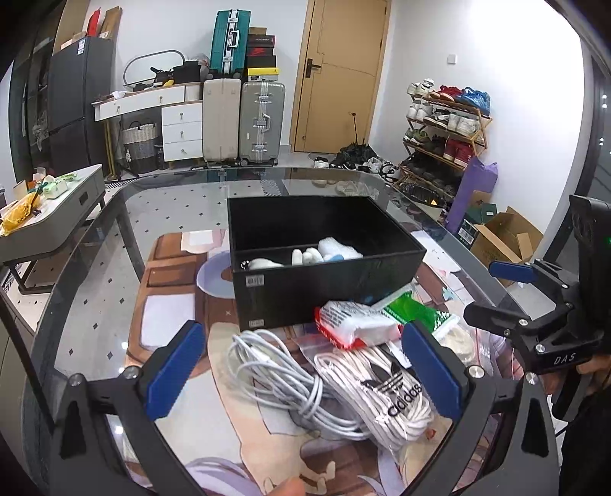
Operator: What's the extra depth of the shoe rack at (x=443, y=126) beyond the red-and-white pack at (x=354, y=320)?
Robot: Around 106.0 cm.
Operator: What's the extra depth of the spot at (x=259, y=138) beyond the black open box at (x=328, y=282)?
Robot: Around 154.1 cm.
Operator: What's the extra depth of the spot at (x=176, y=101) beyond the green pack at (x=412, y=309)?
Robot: Around 113.6 cm.
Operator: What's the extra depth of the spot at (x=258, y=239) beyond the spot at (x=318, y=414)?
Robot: Around 14.3 cm.
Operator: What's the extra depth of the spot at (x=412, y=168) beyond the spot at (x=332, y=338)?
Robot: Around 148.0 cm.
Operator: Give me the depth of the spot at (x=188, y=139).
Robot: Around 157.4 cm.
